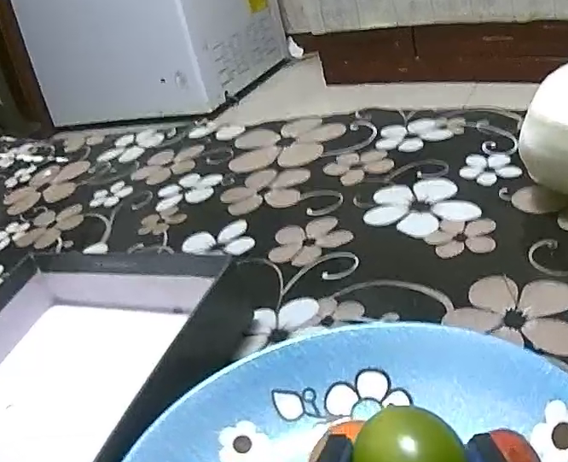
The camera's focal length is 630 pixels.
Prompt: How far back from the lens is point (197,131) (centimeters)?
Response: 64.8 centimeters

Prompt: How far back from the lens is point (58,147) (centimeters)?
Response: 74.3 centimeters

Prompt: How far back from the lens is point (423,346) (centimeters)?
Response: 26.4 centimeters

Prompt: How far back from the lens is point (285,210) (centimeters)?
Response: 45.9 centimeters

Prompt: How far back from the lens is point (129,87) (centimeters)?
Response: 211.5 centimeters

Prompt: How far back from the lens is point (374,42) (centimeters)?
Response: 187.8 centimeters

